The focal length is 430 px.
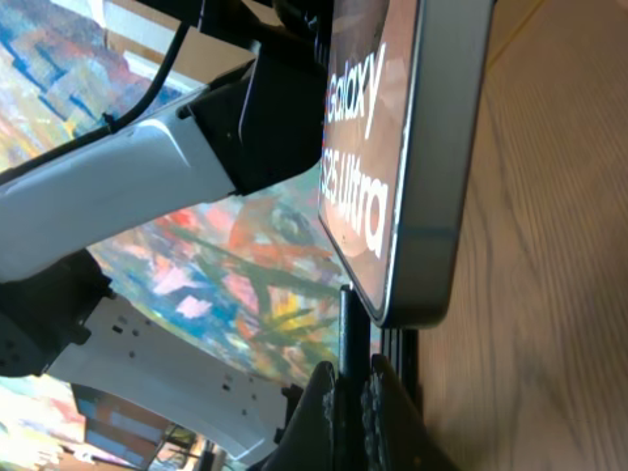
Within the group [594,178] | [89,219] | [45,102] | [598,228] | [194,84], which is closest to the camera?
[89,219]

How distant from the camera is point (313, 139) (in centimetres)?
21.6

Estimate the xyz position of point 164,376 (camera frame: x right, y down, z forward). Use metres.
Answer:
(-0.120, 0.114, 0.350)

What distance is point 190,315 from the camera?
142.9cm

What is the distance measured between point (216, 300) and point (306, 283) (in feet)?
1.06

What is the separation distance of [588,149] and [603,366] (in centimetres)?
20.8

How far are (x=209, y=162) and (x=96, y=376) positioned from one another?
0.21m

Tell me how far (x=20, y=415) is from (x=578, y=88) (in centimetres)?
339.5

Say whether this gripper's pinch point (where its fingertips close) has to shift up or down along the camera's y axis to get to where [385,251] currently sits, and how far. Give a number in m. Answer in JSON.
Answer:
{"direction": "up", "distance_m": 0.032}

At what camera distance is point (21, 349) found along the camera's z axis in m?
0.29

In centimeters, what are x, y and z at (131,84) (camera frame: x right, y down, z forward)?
(-35.1, -29.3, 83.7)

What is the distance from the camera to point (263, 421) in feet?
1.27

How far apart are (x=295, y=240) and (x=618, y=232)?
81.0 centimetres

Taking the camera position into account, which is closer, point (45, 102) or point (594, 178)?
point (594, 178)

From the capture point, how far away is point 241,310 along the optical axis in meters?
1.36

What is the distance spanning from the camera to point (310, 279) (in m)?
1.18

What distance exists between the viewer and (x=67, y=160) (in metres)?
0.24

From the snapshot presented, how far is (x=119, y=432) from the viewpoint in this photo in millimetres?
2036

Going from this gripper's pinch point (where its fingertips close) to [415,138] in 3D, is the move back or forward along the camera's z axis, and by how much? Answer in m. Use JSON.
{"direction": "back", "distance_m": 0.046}

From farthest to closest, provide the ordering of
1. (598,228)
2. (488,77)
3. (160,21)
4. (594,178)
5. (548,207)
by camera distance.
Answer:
1. (160,21)
2. (488,77)
3. (548,207)
4. (594,178)
5. (598,228)

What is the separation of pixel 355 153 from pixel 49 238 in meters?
0.25

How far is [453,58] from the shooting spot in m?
0.05

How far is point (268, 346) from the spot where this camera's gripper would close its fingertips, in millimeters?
1446

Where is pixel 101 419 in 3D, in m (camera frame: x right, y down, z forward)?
(-0.949, 0.825, 1.956)

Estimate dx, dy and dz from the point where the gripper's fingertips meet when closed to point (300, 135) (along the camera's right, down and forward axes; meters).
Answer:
(-0.012, -0.085, 0.120)

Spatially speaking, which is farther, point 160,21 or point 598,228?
point 160,21

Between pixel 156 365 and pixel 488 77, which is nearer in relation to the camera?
pixel 156 365
